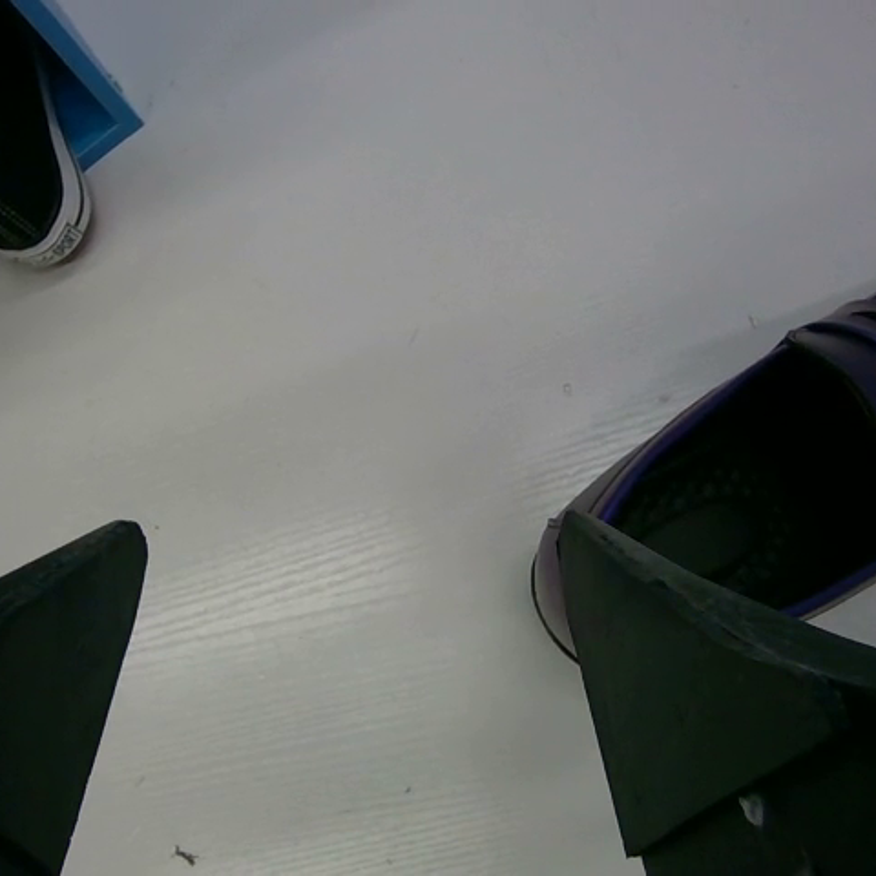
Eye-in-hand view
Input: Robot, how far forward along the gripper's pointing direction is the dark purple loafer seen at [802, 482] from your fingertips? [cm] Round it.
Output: The forward distance from the fingertips along the gripper's pointing direction to the dark purple loafer seen at [802, 482] is 9 cm.
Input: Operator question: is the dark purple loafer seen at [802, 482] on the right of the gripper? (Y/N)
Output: Y
